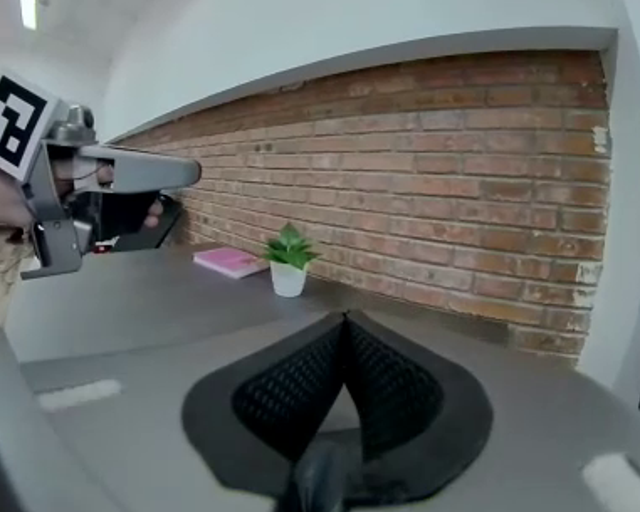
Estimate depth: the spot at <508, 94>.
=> 41.1 centimeters
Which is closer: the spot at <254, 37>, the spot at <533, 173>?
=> the spot at <533, 173>
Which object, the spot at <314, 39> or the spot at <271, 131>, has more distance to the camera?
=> the spot at <271, 131>
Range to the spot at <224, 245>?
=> 113.5 centimeters
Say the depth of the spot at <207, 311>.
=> 58.0 centimeters
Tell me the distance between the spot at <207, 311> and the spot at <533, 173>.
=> 80.1 centimeters
